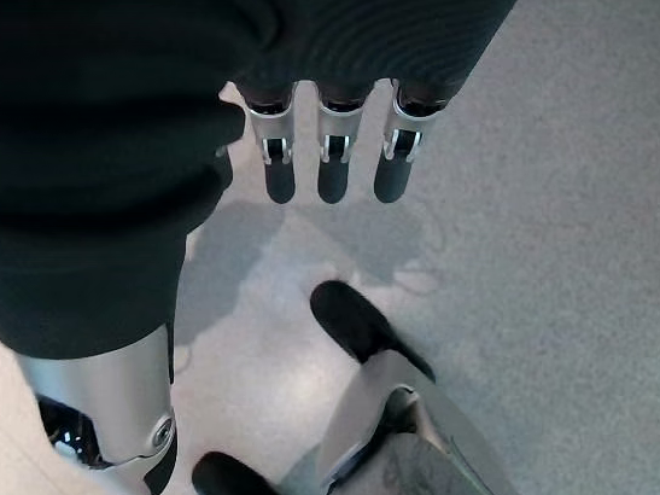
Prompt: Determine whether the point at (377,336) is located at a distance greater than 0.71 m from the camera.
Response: no

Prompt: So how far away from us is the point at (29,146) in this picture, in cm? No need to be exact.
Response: 8 cm

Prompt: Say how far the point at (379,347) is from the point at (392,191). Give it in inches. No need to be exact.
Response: 12 in

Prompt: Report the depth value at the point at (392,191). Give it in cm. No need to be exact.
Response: 22 cm

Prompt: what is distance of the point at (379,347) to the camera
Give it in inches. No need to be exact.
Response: 19 in

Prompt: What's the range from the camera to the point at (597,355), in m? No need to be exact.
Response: 0.49 m

